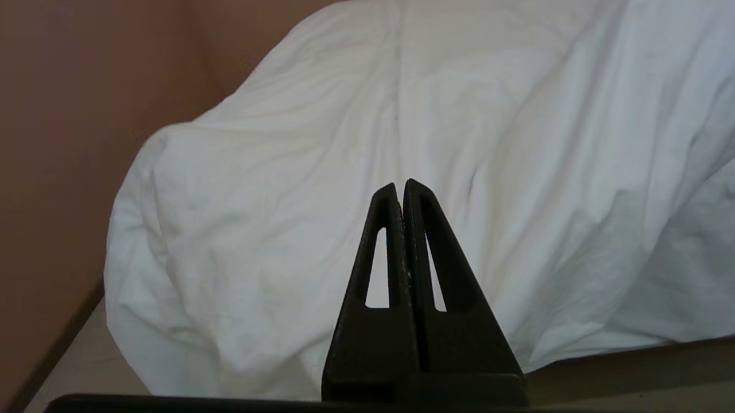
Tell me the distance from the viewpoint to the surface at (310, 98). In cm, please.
53.9 centimetres from the camera.
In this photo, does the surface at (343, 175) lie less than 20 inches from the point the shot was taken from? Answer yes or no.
yes
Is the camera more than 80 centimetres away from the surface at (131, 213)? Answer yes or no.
no
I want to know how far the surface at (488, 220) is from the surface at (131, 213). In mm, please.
Around 446 millimetres.
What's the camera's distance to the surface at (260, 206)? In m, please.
The surface at (260, 206) sits about 0.350 metres away.
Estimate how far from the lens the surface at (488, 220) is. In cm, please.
Estimated at 30.1 centimetres.
